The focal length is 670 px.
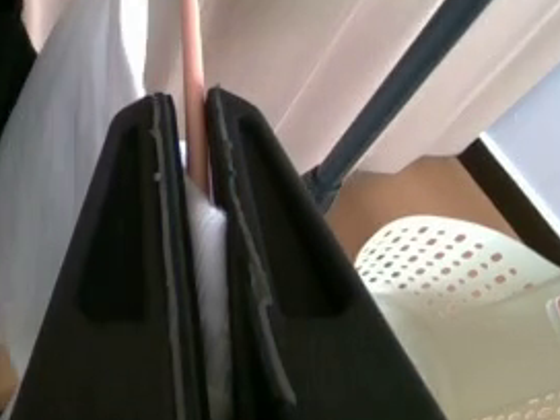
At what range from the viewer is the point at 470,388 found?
1.470 m

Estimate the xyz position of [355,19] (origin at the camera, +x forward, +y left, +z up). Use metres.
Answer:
(0.765, -0.081, 0.214)

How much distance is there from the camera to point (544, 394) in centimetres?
128.1

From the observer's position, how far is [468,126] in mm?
1576

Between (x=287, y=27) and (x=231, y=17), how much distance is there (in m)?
0.086

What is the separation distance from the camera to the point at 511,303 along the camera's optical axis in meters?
1.353

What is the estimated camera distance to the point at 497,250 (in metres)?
1.291

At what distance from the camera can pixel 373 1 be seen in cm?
74.5

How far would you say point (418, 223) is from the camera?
1250mm

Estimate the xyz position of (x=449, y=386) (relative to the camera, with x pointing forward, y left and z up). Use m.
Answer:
(1.483, -0.326, -0.349)

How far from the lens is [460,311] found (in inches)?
55.85

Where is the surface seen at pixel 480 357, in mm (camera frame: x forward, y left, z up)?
(1446, -376, -282)

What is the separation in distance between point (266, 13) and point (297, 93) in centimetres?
21.4

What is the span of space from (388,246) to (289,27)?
64.3cm

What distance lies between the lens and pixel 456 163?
5.714 feet

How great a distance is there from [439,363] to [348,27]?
900 mm
